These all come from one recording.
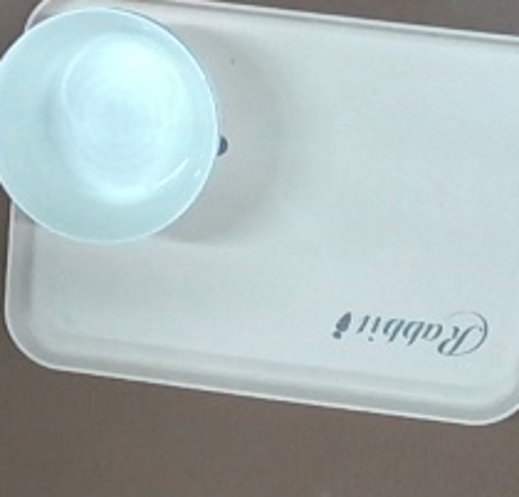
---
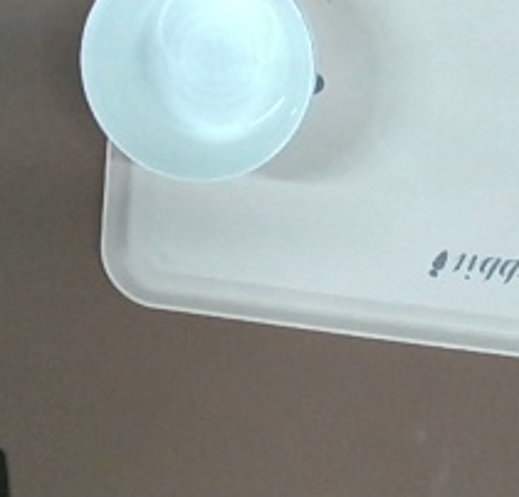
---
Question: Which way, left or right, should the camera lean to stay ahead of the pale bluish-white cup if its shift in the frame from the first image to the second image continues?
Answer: right

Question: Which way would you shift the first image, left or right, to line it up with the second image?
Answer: right

